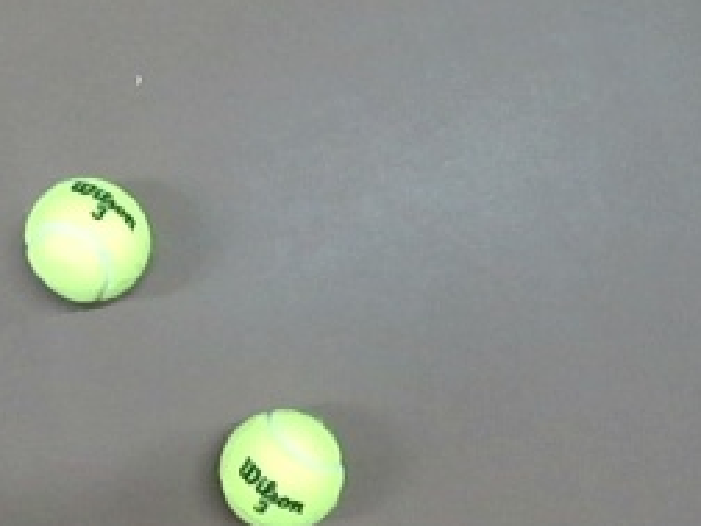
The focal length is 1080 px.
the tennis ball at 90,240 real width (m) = 0.07
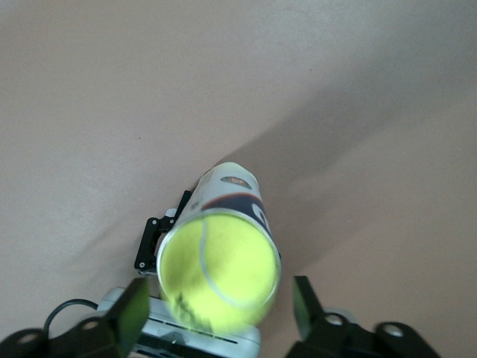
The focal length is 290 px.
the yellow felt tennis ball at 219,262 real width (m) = 0.08
